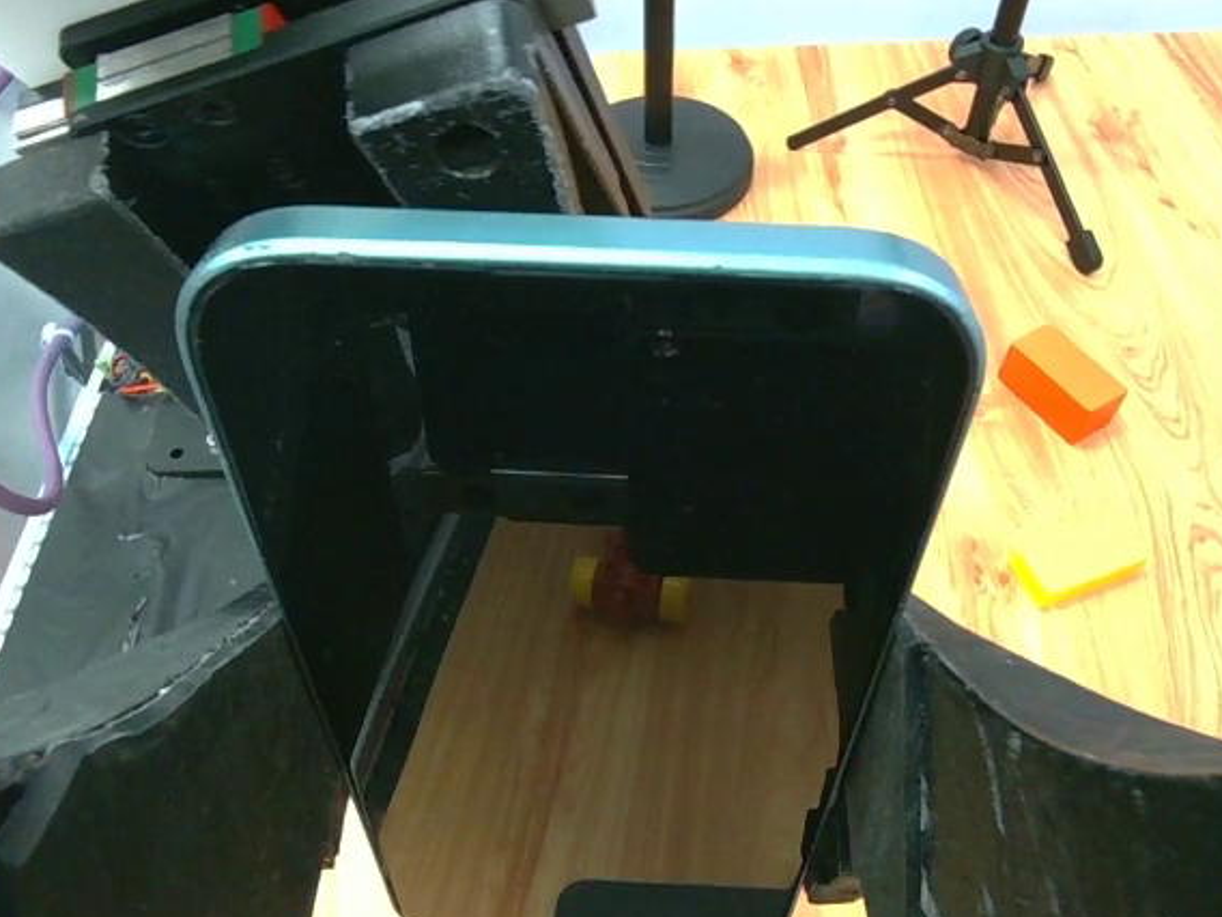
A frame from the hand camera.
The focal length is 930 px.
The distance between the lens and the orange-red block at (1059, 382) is 419 millimeters.
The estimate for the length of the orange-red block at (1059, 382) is 55 millimeters.
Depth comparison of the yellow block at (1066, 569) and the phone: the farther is the yellow block.
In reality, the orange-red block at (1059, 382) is 33 millimeters wide.
